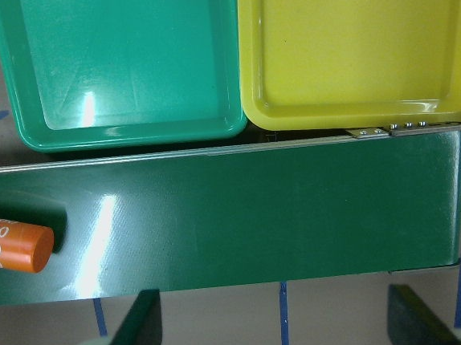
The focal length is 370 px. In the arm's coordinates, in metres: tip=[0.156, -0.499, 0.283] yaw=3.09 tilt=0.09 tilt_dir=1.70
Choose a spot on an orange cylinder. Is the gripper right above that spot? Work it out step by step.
Orange cylinder: at (20, 246)
Where the gripper would land: (252, 174)
Offset right in the image ≈ -0.223 m
Offset up in the image ≈ -0.057 m
Image right, in the arm's axes = (cos(yaw), sin(yaw)) = (cos(3.09), sin(3.09)) = (-0.999, 0.052)
Image up, in the arm's axes = (-sin(yaw), cos(yaw)) = (-0.052, -0.999)
Move = offset right * image right + offset up * image up = -0.223 * (-0.999, 0.052) + (-0.057) * (-0.052, -0.999) = (0.226, 0.045) m
Goal = tip + move = (0.156, -0.499) + (0.226, 0.045) = (0.382, -0.454) m
Distance to move = sqrt(0.226^2 + 0.045^2) = 0.230 m
Lined up (within 0.02 m)? 0.230 >= 0.02, so no
